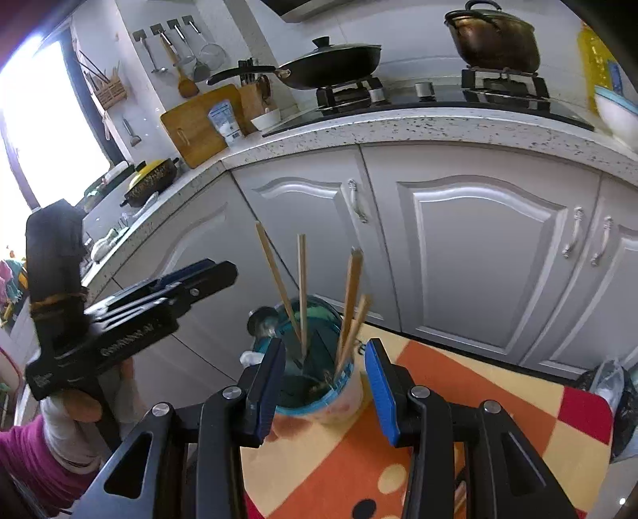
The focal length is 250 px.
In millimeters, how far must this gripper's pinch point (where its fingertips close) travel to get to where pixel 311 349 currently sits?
161

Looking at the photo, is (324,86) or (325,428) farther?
(324,86)

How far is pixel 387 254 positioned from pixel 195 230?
0.538 meters

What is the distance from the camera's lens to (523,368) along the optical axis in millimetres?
570

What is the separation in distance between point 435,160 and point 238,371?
36.50 inches

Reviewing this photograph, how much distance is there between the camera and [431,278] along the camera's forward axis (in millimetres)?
565

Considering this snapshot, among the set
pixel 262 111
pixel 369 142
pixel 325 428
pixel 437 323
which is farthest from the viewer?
pixel 262 111

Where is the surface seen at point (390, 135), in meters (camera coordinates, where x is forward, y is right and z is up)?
(0.330, 0.110, 0.235)

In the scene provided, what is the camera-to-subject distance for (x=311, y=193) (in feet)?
1.879

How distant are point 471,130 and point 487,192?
0.119 meters

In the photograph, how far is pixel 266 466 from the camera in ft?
0.903

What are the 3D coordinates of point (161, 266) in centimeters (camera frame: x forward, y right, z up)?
(57.6, -44.3, 4.5)

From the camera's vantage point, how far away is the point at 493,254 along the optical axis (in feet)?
1.312

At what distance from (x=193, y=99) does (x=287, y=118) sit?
410 millimetres

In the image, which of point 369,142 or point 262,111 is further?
point 262,111

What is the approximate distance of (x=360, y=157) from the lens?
42.0 centimetres

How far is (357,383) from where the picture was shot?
257 mm

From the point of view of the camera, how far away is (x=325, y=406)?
0.692 feet

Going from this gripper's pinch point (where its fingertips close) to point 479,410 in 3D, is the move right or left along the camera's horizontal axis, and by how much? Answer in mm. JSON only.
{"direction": "right", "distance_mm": 56}

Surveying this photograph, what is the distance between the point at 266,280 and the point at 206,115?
731 millimetres

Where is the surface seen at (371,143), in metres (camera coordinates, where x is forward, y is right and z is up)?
(0.385, 0.090, 0.251)

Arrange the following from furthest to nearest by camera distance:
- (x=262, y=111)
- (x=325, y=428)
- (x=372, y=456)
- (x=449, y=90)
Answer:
(x=262, y=111) > (x=449, y=90) > (x=325, y=428) > (x=372, y=456)

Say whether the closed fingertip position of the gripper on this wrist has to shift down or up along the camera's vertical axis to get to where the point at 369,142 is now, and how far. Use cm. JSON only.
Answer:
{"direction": "up", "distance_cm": 27.6}

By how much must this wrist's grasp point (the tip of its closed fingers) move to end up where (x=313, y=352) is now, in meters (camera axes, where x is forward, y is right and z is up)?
(0.154, -0.011, -0.045)

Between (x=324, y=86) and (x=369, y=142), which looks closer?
(x=369, y=142)

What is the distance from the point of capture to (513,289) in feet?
1.377

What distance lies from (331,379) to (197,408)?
0.174m
